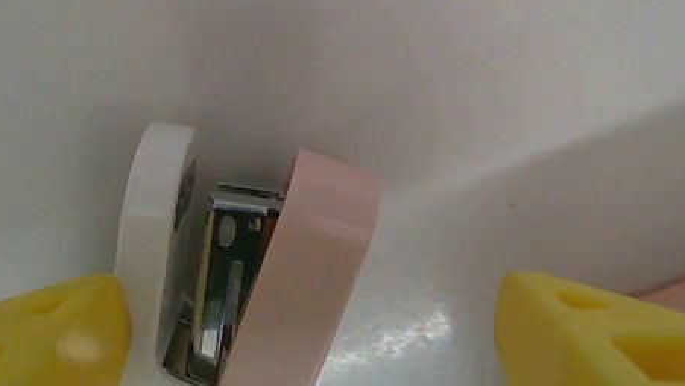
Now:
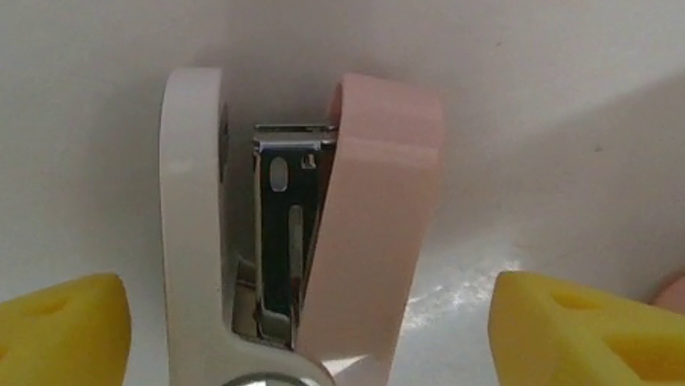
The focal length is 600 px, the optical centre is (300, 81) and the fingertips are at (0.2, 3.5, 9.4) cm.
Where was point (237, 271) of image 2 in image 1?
[181, 310]
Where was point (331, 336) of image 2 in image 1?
out of view
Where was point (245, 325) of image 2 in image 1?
[178, 361]
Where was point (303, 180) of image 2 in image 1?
[247, 239]
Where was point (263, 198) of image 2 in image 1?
[211, 250]
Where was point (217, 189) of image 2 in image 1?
[170, 237]
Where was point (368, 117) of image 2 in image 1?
[311, 192]
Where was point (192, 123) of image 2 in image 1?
[157, 175]
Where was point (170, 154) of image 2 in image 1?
[134, 199]
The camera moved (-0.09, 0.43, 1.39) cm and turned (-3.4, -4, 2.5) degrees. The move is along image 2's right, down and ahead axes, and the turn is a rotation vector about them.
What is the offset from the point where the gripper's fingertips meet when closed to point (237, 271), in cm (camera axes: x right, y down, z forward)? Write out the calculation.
Same point in image 1: (181, 310)
Lens distortion: small
Corrected for the turn = (181, 310) rotated by (3.4, 4, -2.5) degrees = (235, 272)
Shift in x = 235 - 237 = -2 px, too small to triangulate
Depth by eye ~ 9.2 cm
Right of the camera = (x - centre x) * depth / focal length = (237 - 300) * 9.2 / 600 = -1.0 cm
Down from the camera = (y - centre y) * depth / focal length = (271 - 81) * 9.2 / 600 = 2.9 cm
From the fingertips = (right, down, depth) - fingertips = (-1.0, 2.9, 9.2) - (0.2, 3.5, 9.4) = (-1.2, -0.6, -0.2) cm
Would the fingertips close on that exact spot? yes
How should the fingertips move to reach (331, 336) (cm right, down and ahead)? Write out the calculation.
Same point in image 1: out of view, so can't triangulate
Depth by eye ~ 8.9 cm
Right of the camera = (x - centre x) * depth / focal length = (331 - 300) * 8.9 / 600 = 0.5 cm
Down from the camera = (y - centre y) * depth / focal length = (336 - 81) * 8.9 / 600 = 3.8 cm
From the fingertips = (right, down, depth) - fingertips = (0.5, 3.8, 8.9) - (0.2, 3.5, 9.4) = (0.3, 0.3, -0.5) cm
Would the fingertips close on that exact spot? yes
